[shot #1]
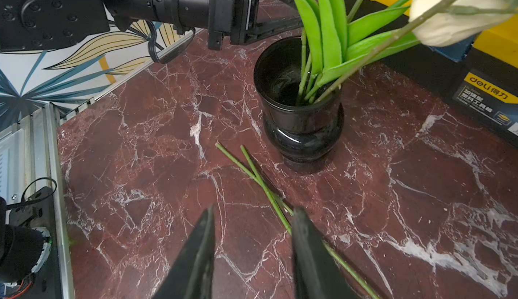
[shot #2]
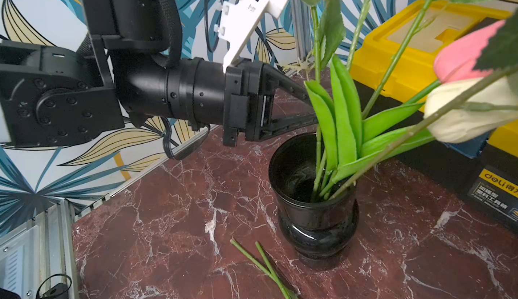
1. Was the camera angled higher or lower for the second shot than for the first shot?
Higher
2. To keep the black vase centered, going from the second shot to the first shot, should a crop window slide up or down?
Up
